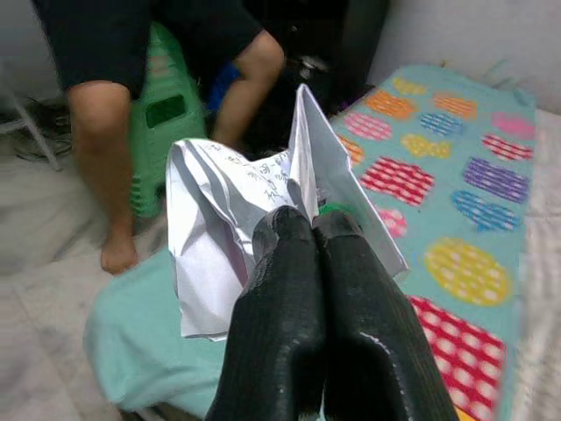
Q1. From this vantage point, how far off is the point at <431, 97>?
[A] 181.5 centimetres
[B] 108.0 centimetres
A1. B

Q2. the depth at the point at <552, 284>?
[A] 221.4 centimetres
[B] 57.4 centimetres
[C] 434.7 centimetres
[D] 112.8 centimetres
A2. B

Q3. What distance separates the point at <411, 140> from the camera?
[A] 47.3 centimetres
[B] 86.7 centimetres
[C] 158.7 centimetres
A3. B

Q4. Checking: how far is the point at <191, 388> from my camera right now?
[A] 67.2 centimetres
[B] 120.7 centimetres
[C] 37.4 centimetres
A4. C

